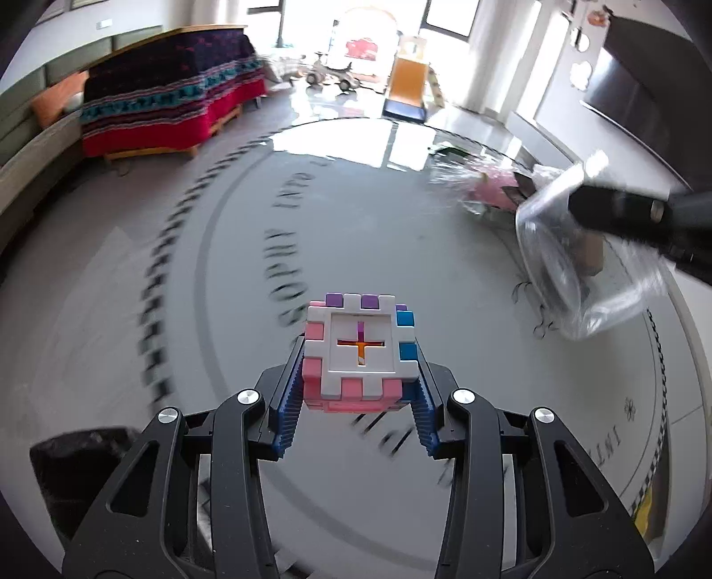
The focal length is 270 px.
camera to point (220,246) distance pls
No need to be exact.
approximately 214 millimetres
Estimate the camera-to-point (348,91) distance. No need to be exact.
approximately 2272 millimetres
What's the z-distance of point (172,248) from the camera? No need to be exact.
approximately 203 millimetres
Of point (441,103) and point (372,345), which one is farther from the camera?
point (441,103)
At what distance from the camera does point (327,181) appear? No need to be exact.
approximately 303 millimetres
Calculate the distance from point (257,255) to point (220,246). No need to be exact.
approximately 36 millimetres
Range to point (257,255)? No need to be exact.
approximately 216 millimetres
